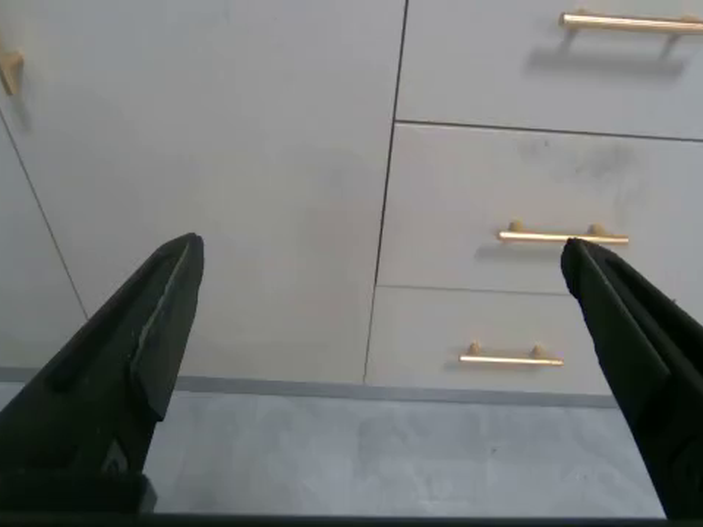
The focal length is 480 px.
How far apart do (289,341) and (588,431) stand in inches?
21.01

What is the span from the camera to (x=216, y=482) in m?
0.702

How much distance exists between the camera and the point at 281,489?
27.58 inches

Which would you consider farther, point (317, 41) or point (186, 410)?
point (186, 410)

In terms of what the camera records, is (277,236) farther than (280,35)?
Yes

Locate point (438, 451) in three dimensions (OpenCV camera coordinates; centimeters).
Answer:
(13.7, 29.8, 75.8)

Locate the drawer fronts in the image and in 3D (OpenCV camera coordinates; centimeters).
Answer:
(588, 205), at (29.5, -7.2, 59.8)

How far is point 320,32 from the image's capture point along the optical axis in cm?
45.1

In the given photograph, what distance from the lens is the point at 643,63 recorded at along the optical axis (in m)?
0.471

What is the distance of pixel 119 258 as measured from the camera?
653mm

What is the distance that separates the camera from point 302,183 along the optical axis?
0.575 meters

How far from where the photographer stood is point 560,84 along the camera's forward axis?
48.4 centimetres

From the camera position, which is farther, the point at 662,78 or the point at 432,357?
the point at 432,357

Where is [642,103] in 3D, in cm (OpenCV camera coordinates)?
(30.5, -16.9, 50.1)

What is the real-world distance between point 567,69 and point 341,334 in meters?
0.495

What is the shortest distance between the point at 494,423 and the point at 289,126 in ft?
1.946

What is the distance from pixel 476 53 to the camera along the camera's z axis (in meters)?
0.461

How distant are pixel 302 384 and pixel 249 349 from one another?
0.115 metres
